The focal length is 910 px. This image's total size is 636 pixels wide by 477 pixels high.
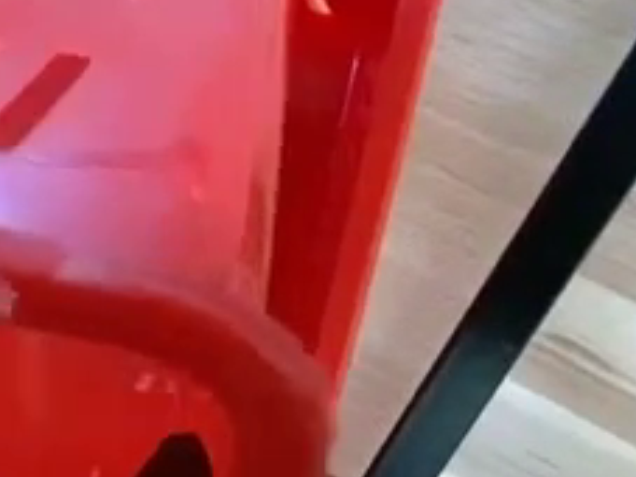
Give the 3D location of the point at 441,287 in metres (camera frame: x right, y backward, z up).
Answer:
(0.023, -0.187, -0.010)

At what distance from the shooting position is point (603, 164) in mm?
155

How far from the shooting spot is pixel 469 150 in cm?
18.4

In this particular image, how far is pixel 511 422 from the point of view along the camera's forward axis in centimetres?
34.8

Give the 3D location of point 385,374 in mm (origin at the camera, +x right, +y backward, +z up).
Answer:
(13, -190, -28)

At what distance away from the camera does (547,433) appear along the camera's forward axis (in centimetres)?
34.6

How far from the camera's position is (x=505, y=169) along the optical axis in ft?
0.601

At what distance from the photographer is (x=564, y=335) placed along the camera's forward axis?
0.340m

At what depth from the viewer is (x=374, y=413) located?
0.189 metres

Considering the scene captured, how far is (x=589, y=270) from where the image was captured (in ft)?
1.100

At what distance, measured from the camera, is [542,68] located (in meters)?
0.180
